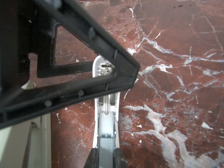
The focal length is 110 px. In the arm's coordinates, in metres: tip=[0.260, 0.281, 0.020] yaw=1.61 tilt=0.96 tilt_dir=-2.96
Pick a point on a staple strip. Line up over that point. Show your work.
Staple strip: at (106, 159)
Where the gripper would land: (102, 153)
Gap right in the image: about 0.004 m
Gap up in the image: about -0.004 m
Image right, in the arm's axes = (cos(yaw), sin(yaw)) = (cos(1.61), sin(1.61)) = (-0.039, 0.999)
Image up, in the arm's axes = (-sin(yaw), cos(yaw)) = (-0.999, -0.039)
Move = gap right * image right + gap up * image up = 0.004 * (-0.039, 0.999) + (-0.004) * (-0.999, -0.039) = (0.004, 0.004) m
New position = tip + move = (0.260, 0.281) + (0.004, 0.004) = (0.264, 0.285) m
Length of the move = sqrt(0.004^2 + 0.004^2) = 0.006 m
Lined up already (within 0.02 m)? 0.006 < 0.02, so yes
